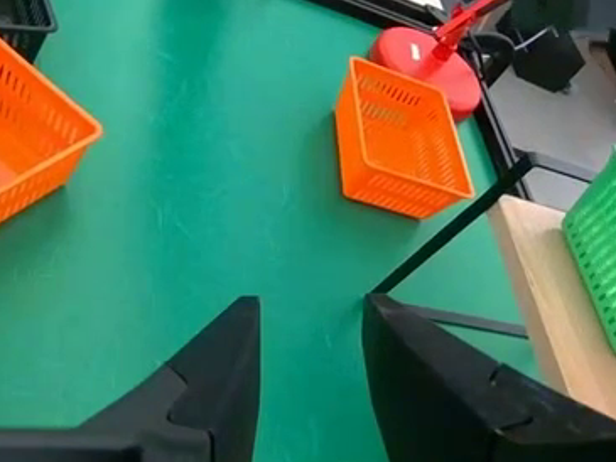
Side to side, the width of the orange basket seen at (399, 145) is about 120 mm.
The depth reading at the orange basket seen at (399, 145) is 560 mm.
